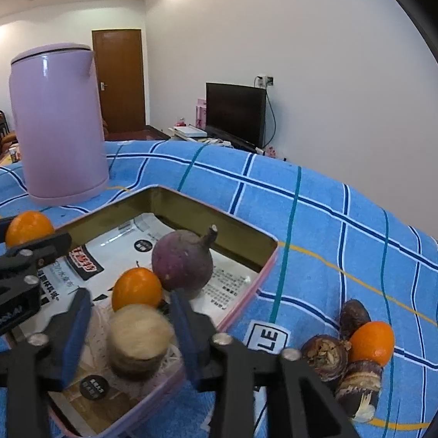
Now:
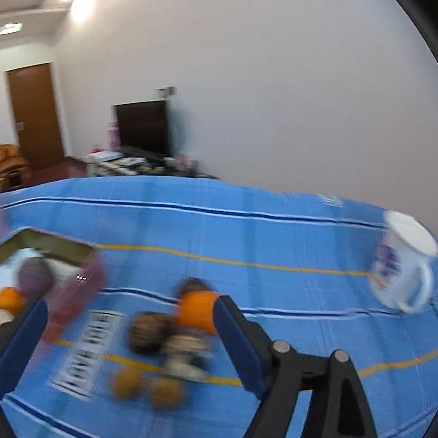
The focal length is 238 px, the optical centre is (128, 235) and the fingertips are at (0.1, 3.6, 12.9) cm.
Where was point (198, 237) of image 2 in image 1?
[345, 250]
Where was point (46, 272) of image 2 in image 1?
[206, 258]
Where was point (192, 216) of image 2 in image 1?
[339, 224]
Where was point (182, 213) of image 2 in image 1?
[332, 218]
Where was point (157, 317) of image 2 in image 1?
[339, 345]
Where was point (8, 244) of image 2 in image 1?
[129, 203]
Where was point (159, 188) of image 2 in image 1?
[309, 182]
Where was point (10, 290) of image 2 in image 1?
[142, 273]
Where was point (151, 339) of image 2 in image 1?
[335, 371]
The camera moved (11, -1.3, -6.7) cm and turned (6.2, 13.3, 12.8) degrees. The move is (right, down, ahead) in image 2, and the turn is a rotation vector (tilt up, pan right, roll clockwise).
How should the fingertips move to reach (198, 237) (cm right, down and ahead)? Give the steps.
Match in image 1: (345, 250)
Lens distortion: too large to triangulate
Depth ≈ 31.6 cm
Right of the camera ≈ 9.6 cm
Down from the camera ≈ 0.3 cm
Offset = (right, down, depth) − fingertips = (9.6, 0.3, 31.6) − (0.1, 3.6, 12.9) = (9.5, -3.3, 18.7) cm
Between the fingers? no
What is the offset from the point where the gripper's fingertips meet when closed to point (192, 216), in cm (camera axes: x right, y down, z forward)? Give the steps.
Match in image 1: (339, 224)
Lens distortion: too large to triangulate
Depth ≈ 33.1 cm
Right of the camera ≈ 9.1 cm
Down from the camera ≈ -2.7 cm
Offset = (right, down, depth) − fingertips = (9.1, -2.7, 33.1) − (0.1, 3.6, 12.9) = (9.0, -6.3, 20.2) cm
Between the fingers? no
